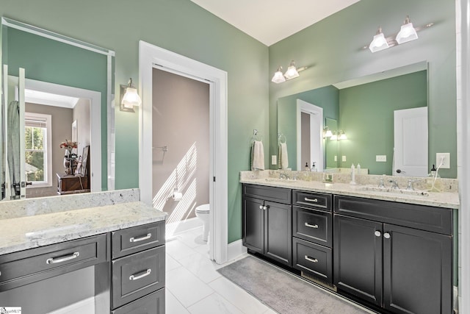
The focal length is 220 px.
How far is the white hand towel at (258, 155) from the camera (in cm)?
279.7
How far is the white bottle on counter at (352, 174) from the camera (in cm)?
224.9
